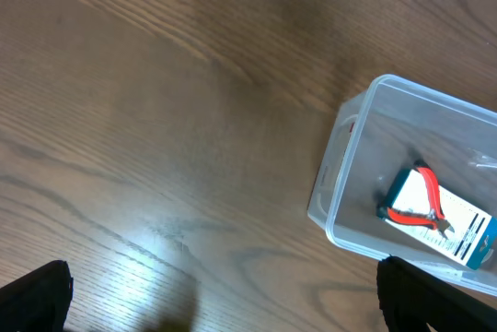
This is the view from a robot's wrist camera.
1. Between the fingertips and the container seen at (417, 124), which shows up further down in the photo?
The fingertips.
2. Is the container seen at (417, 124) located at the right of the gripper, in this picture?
Yes.
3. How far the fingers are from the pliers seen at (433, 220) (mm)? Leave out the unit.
388
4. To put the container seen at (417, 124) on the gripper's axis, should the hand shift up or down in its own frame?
down
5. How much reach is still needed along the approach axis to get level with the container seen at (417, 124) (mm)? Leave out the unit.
316
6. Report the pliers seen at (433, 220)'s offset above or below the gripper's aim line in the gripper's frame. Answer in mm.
down by 158
